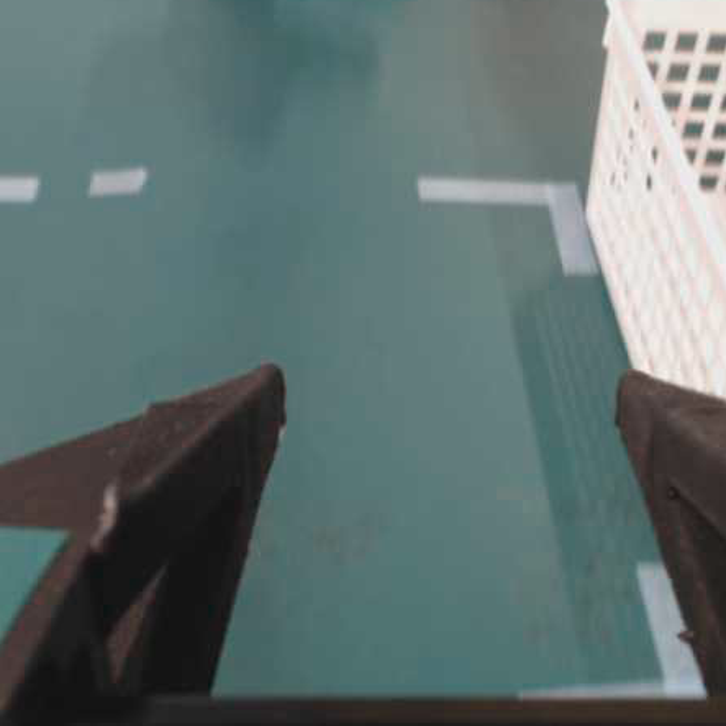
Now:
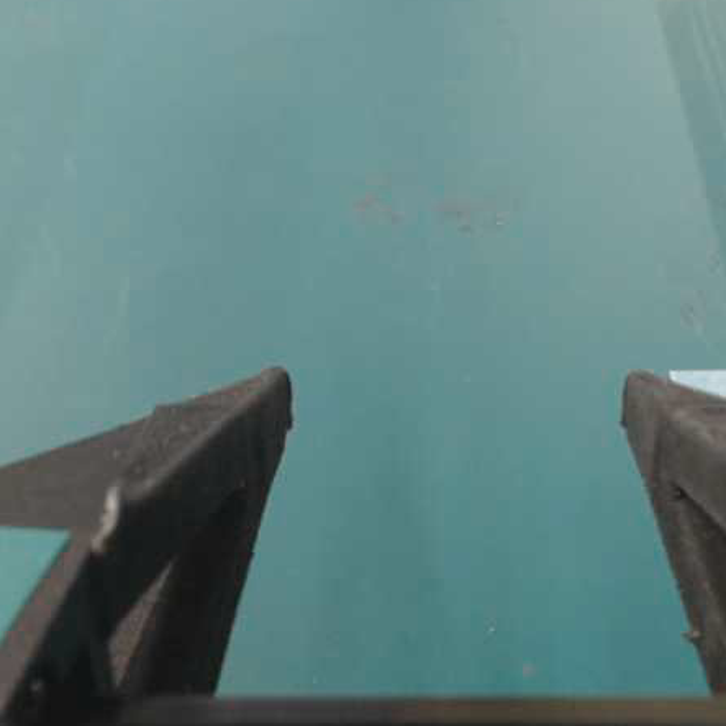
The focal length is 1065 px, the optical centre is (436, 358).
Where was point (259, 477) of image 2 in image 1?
on the gripper
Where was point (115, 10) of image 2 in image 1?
[13, 339]
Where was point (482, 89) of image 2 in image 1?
[351, 406]
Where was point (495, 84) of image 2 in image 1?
[363, 399]
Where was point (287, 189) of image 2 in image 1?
hidden
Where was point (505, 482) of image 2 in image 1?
out of view
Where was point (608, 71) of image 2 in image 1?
[464, 378]
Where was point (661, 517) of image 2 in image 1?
on the gripper
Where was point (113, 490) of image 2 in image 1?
on the gripper
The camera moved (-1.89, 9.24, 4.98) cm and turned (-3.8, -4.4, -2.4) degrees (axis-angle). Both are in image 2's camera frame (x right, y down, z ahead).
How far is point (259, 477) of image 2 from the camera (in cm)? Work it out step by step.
Same point in image 1: it moves with the camera, so can't triangulate
Depth ≈ 14.3 cm
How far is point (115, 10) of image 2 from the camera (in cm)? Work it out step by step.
Same point in image 1: (13, 339)
Lens distortion: small
Corrected for the turn = (13, 339) rotated by (3.8, 4.4, 2.4) degrees = (106, 254)
Disparity in y = 254 - 10 = 244 px
Pixels from centre = 254 - 358 = -104 px
Depth = (focal length * move down - pixels from centre * move ahead) / disparity = (1065 * 9.24 - (-104) * 4.98) / 244 = (9840.6 - (-517.92)) / 244 = 10358.52 / 244 = 42.5 cm
